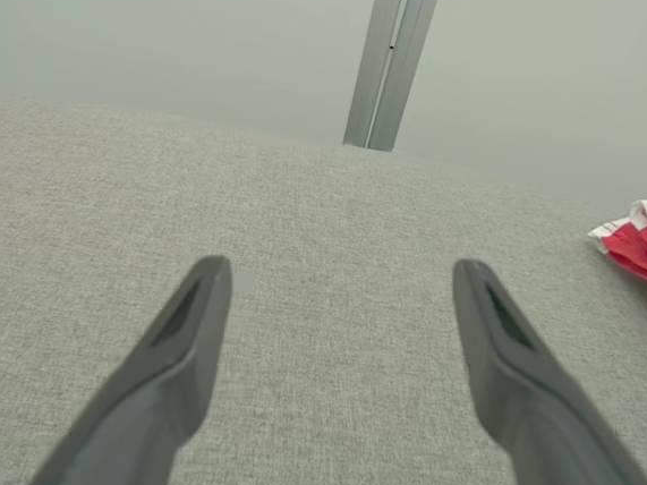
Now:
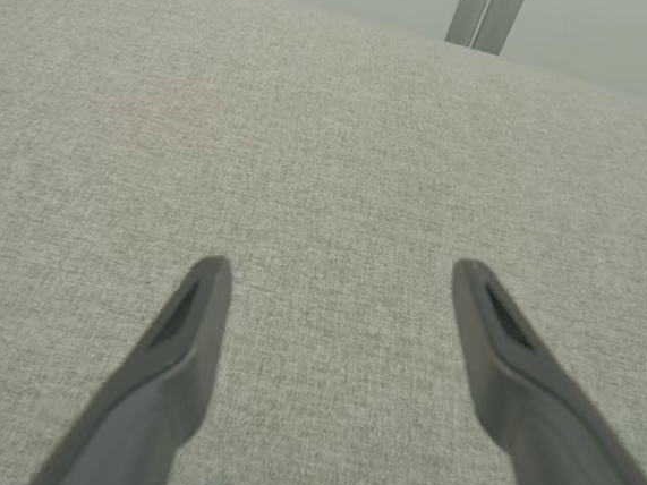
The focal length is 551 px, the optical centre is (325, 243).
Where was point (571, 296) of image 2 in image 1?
[432, 360]
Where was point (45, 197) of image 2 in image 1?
out of view
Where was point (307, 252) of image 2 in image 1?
hidden
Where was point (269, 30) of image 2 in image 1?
[168, 152]
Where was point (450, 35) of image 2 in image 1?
[347, 129]
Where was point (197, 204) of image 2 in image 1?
[104, 319]
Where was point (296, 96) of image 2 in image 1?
[192, 211]
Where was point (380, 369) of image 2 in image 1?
[266, 444]
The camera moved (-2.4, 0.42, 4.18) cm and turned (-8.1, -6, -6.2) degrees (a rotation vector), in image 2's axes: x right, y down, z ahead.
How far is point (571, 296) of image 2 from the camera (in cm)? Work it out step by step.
Same point in image 1: (432, 360)
Lens distortion: small
Corrected for the turn = (432, 360) rotated by (8.1, 6, 6.2) degrees = (481, 296)
Disparity in x = 481 − 571 = -90 px
Pixels from centre = 481 − 325 = 156 px
Depth = (focal length × move right − pixels from centre × move ahead) ÷ disparity = (551 × (-2.4) − 156 × 4.18) ÷ (-90) = (-1322.4 − 652.08) ÷ (-90) = -1974.48 ÷ (-90) = 21.9 cm
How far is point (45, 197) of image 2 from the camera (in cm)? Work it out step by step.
Same point in image 1: out of view, so can't triangulate
Depth ≈ 20.0 cm
